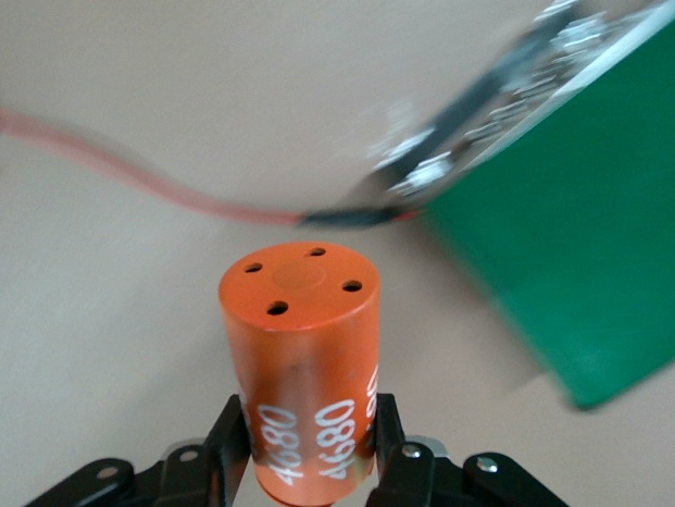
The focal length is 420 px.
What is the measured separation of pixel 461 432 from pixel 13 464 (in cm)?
34.8

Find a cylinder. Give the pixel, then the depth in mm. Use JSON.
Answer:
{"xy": [303, 350], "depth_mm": 108}

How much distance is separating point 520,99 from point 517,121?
0.015m

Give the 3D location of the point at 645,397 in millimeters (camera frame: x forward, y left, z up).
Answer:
(305, -226, -106)

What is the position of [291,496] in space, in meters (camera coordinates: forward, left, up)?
(0.136, 0.015, -0.079)

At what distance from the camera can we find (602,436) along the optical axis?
12.44 inches

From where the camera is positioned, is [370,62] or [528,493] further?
[370,62]

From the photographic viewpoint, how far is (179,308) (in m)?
0.286

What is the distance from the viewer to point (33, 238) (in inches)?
10.69

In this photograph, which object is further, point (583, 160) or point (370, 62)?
point (370, 62)

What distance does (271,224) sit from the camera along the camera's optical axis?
26.8 cm

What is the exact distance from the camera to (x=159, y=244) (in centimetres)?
27.2

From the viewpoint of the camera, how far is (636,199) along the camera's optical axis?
19.2 centimetres

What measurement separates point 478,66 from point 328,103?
3.46 inches

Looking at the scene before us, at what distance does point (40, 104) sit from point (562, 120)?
28.1 cm

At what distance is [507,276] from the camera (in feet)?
0.680

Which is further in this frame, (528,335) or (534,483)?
(528,335)

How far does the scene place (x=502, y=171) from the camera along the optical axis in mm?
190
